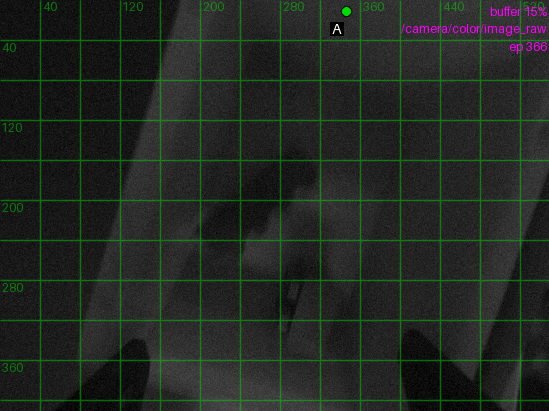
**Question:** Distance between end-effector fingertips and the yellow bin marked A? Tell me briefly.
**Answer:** The gap between the jaw tips and the yellow bin marked A is about 11.7cm.

